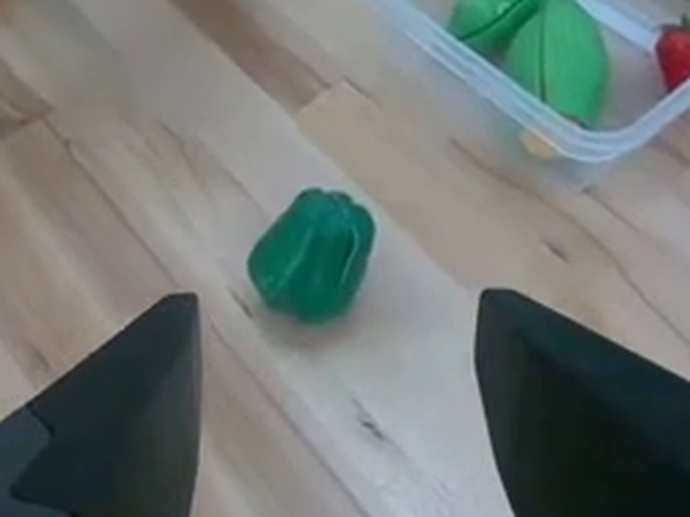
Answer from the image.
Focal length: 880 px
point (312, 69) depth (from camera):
46.2 cm.
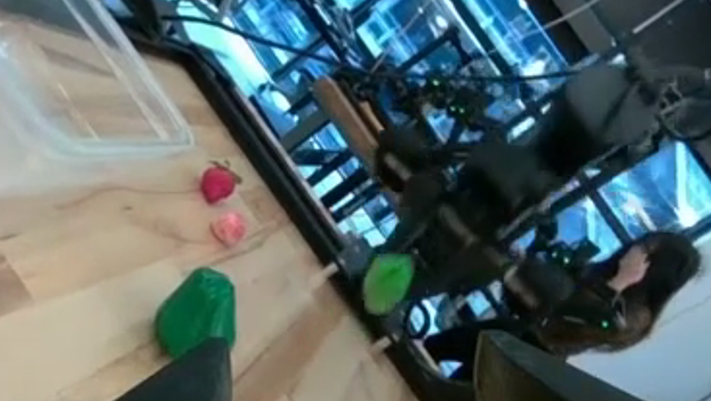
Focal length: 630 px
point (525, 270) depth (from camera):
47.3 cm.
